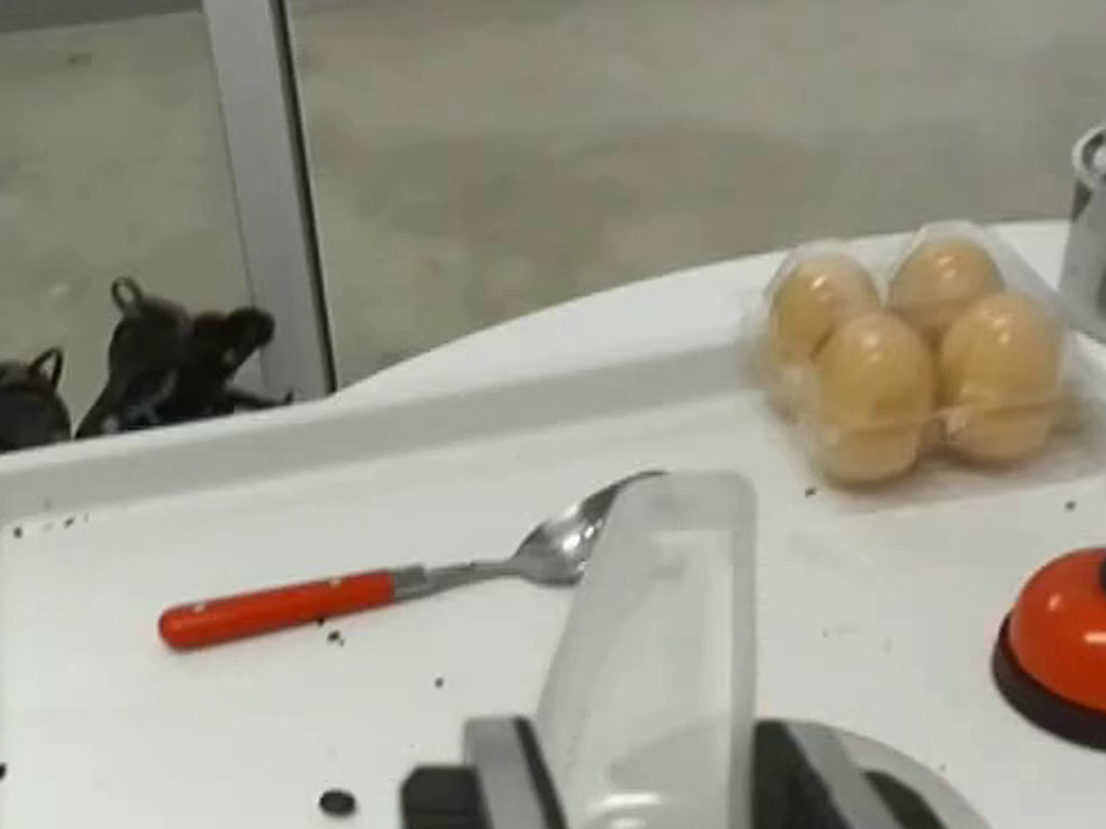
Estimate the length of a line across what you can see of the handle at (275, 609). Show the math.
Actual size ~ 8.6 cm
Edges: (162, 631), (396, 587)
Size in the image = sqrt((396 - 162)**2 + (631 - 587)**2) = 238 px
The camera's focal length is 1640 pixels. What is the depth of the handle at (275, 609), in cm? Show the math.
Depth = focal length * actual size / size in the image = 1640 * 8.6 / 238 = 59.3 cm
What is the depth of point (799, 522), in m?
0.60
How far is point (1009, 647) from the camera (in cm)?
51.9
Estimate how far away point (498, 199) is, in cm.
220.0
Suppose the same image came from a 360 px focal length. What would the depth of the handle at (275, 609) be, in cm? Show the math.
Depth = focal length * actual size / size in the image = 360 * 8.6 / 238 = 13.0 cm
